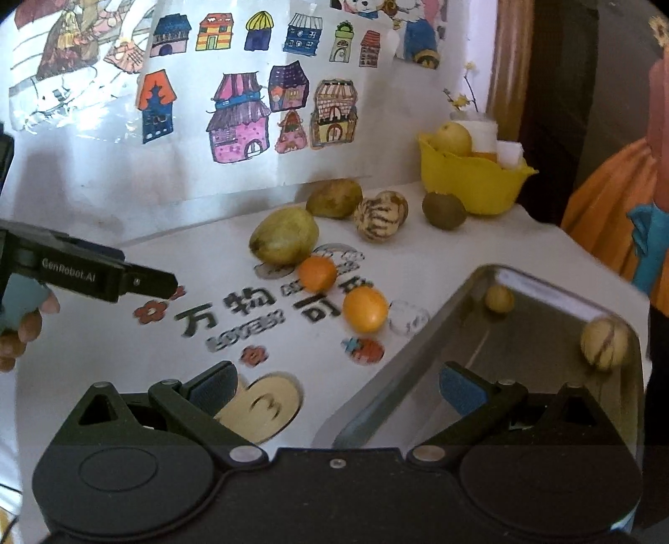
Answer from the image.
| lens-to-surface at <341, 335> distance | 9.1 in |
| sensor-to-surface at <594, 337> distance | 7.6 in |
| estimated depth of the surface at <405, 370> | 7.8 in |
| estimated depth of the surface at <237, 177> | 13.7 in |
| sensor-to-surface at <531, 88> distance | 16.4 in |
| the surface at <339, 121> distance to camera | 15.5 in |
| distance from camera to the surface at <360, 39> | 13.1 in |
